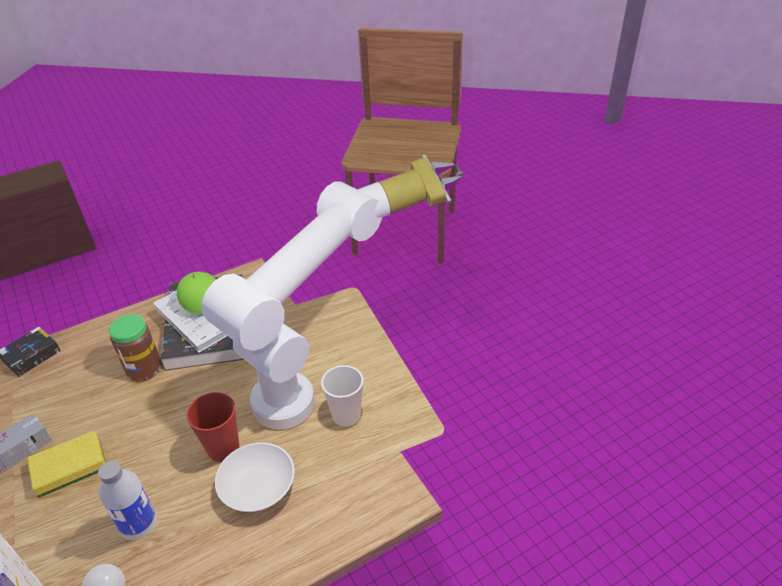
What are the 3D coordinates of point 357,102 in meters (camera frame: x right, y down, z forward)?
(-0.205, -1.156, 4.089)

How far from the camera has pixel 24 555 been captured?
3.349ft

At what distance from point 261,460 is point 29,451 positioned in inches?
15.90

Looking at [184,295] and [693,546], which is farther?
[693,546]

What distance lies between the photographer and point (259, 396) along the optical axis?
1192 mm

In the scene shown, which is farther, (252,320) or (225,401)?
(225,401)

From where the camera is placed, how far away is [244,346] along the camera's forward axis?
3.262 feet

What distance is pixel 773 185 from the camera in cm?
327.2

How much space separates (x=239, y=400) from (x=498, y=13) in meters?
3.318

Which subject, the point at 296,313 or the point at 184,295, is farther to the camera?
the point at 296,313

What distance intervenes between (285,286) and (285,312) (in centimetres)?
34.8

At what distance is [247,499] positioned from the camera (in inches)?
42.32

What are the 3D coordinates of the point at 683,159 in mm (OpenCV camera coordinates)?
(1513, -688, 3477)

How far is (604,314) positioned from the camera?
8.678ft

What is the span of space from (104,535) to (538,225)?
244.5 cm

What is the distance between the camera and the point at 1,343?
263.7 centimetres

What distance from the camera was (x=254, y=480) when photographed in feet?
3.610

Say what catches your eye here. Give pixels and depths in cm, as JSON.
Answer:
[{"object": "sponge", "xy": [65, 464], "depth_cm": 111.0}]
